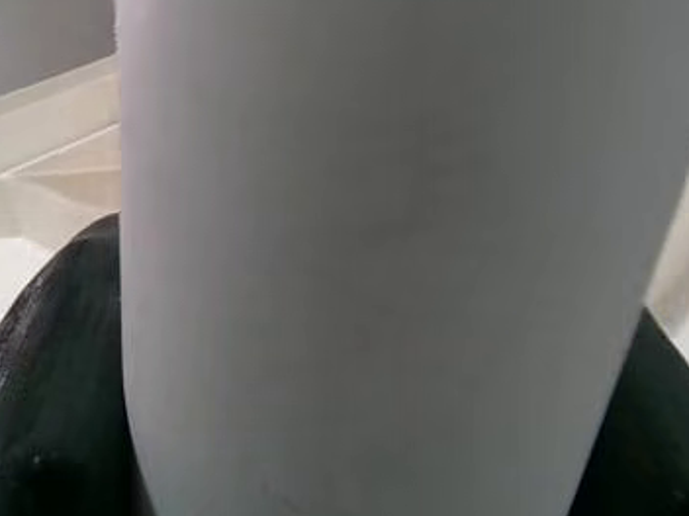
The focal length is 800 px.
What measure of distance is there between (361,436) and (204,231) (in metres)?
0.02

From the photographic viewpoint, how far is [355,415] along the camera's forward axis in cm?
5.4

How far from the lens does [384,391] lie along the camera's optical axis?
0.175ft

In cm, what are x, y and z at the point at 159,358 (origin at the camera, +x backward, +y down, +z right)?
(-5.5, 0.7, -1.3)

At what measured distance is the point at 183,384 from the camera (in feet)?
0.18

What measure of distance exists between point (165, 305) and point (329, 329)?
0.038 feet

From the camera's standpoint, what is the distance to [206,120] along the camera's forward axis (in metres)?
0.05

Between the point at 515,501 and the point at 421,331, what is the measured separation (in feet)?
0.05

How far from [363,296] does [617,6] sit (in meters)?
0.02

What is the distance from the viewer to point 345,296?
0.05m

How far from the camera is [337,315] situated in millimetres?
52

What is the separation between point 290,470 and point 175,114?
25mm

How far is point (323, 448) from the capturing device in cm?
5.5

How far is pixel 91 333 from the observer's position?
63mm

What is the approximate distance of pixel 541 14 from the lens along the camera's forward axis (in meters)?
0.05

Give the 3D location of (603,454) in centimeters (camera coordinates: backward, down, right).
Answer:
(-6.4, 1.5, 1.9)

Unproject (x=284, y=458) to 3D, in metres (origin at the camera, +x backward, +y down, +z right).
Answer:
(-0.055, 0.013, -0.004)

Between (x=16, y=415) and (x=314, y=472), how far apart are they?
0.072ft
